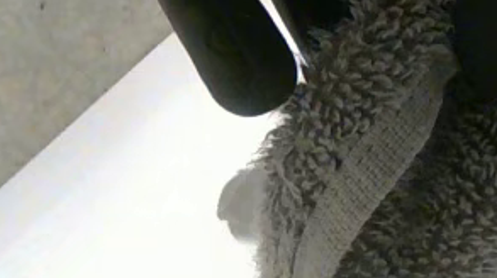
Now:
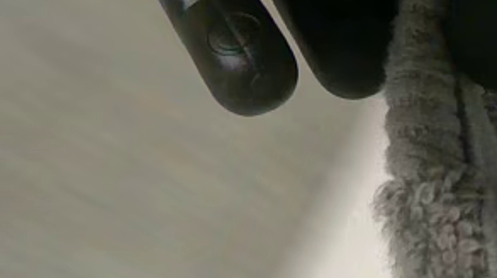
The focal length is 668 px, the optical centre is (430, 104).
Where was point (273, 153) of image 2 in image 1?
[12, 67]
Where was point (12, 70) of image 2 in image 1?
out of view
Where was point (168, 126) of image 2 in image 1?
out of view
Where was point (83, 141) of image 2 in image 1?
out of view
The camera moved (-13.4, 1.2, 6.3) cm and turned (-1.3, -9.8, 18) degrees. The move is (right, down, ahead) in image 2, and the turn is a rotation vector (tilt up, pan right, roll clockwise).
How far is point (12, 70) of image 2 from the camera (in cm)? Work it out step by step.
Same point in image 1: out of view, so can't triangulate
Depth ≈ 52.8 cm
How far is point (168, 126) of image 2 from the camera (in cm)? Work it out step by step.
Same point in image 1: out of view, so can't triangulate
Depth ≈ 58.4 cm
